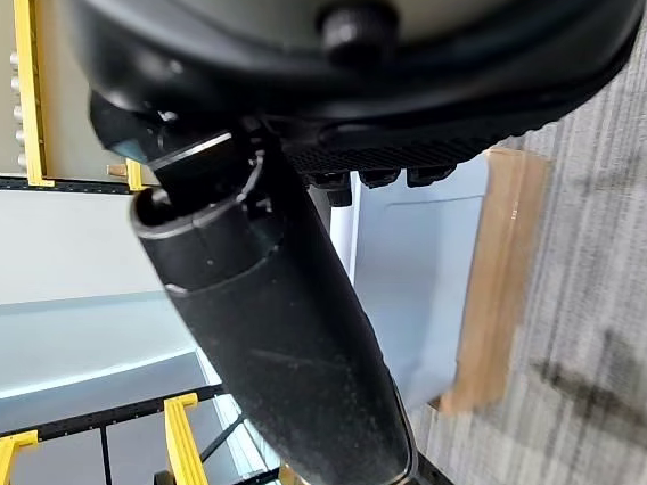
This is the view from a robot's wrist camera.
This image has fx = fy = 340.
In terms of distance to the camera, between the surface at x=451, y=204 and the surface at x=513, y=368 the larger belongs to the surface at x=513, y=368.
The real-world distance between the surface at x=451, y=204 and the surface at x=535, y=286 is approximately 12 inches.
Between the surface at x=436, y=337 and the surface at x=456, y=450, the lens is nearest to the surface at x=436, y=337.
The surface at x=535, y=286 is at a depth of 26 inches.
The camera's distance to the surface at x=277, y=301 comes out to 3 inches.
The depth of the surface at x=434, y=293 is 21 inches.
